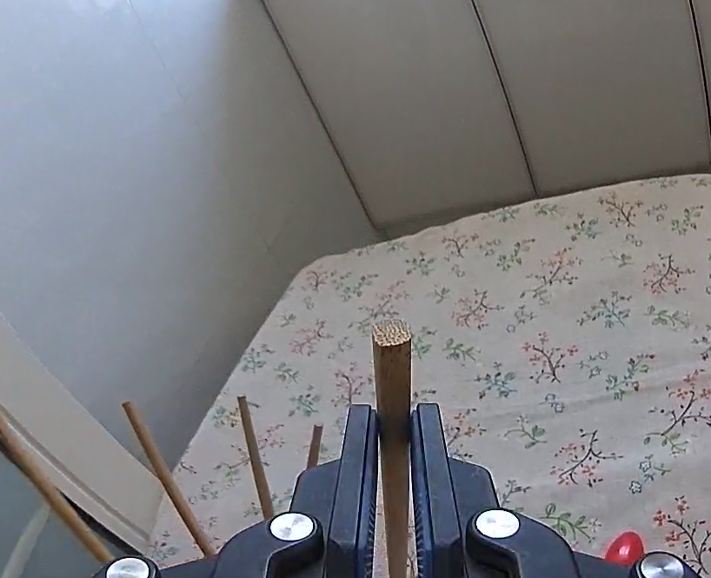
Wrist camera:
### what is distance of the point at [110, 175] to the camera
A) 1.363 m
B) 0.305 m
C) 0.645 m
D) 2.879 m
C

### Quick one: how much further out is the point at [368, 105] than the point at [500, 216]?
A) 0.129 m
B) 0.441 m
C) 0.815 m
D) 0.239 m
B

### Identify whichever of the point at [704, 63] and the point at [352, 96] lies farther from the camera.
A) the point at [352, 96]
B) the point at [704, 63]
A

